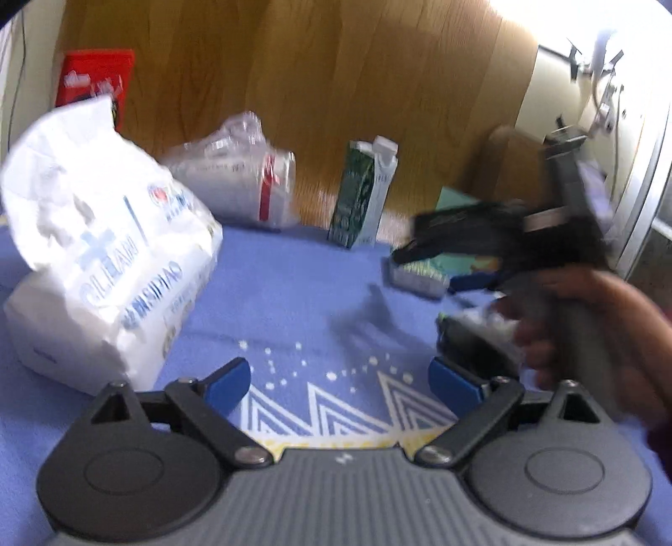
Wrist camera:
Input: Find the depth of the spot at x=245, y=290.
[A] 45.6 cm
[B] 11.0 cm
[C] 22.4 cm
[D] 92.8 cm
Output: C
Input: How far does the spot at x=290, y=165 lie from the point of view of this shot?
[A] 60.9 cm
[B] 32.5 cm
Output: B
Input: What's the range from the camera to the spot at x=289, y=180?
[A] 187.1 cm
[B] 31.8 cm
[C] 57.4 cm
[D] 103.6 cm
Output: B
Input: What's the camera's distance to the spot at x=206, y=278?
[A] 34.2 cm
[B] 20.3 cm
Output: B
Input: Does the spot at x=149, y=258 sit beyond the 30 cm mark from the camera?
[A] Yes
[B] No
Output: B
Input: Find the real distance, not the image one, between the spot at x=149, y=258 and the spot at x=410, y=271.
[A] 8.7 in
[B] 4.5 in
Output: A
